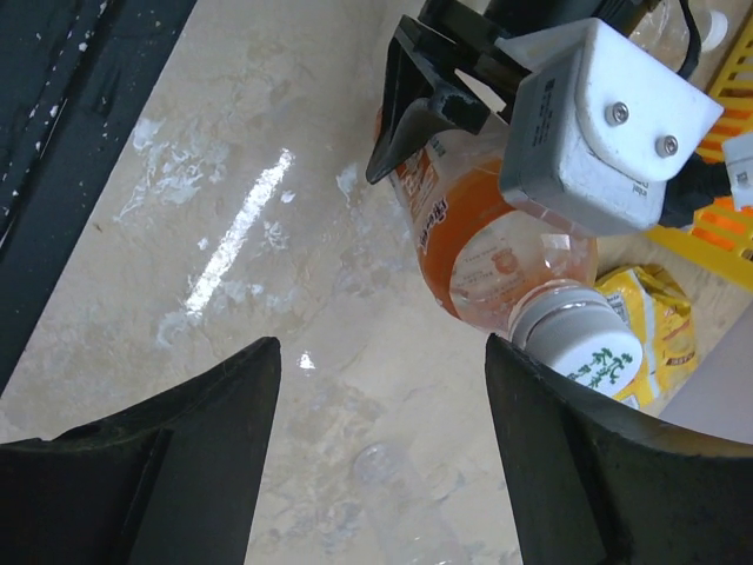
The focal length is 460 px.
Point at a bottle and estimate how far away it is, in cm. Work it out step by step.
Pixel: (508, 273)
Edge pixels: (456, 317), (565, 233)
Span in pixels = sqrt((565 - 456)^2 + (317 - 233)^2) = 138 px
Physical span: about 4.6 cm
Depth = focal length * physical span / span in pixels = 460 * 4.6 / 138 = 15.3 cm
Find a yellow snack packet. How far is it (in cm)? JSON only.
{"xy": [644, 294], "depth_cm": 45.6}
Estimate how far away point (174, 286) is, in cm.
34.2
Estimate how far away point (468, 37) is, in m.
0.18
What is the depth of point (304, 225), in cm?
35.7
